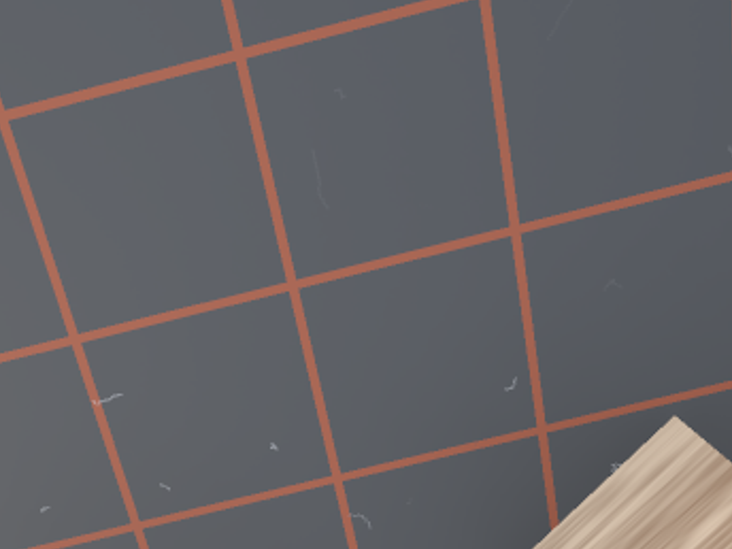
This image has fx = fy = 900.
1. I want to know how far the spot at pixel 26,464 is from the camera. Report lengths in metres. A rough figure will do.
Roughly 0.13 m.
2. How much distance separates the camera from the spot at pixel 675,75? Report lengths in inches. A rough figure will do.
Roughly 5 in.
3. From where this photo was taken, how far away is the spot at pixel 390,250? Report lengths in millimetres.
Roughly 131 mm.
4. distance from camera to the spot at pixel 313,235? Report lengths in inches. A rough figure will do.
Roughly 5 in.
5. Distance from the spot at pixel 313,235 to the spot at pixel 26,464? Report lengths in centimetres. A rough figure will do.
Roughly 6 cm.
